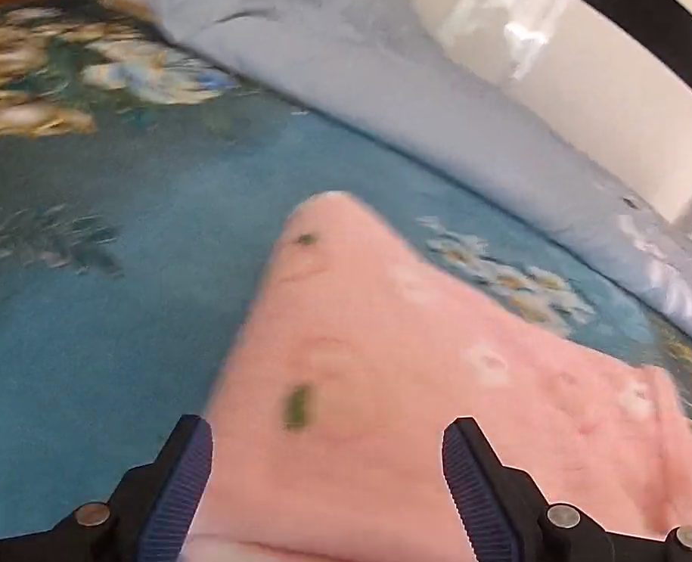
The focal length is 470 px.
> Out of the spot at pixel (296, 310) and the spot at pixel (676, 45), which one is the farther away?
the spot at pixel (676, 45)
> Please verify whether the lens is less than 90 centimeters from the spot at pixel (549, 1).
no
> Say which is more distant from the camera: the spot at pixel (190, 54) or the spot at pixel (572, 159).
the spot at pixel (572, 159)
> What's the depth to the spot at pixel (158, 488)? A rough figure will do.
roughly 8 centimeters
